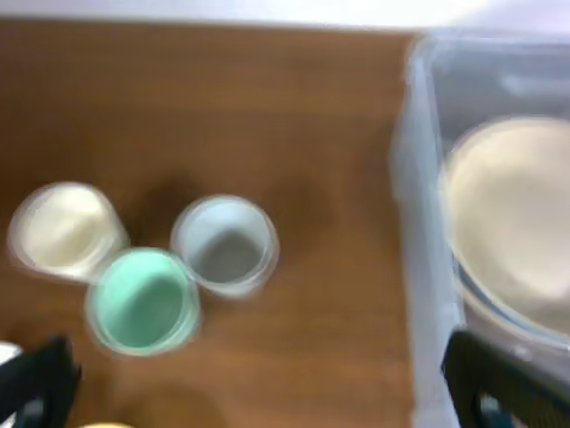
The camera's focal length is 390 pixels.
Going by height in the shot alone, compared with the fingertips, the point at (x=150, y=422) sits lower.
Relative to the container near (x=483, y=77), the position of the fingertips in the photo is lower.
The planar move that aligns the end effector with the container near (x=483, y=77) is 20 cm right and 3 cm up.
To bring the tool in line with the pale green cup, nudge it left.
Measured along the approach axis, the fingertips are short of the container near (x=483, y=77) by 29 cm.
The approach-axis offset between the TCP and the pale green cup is 22 cm.
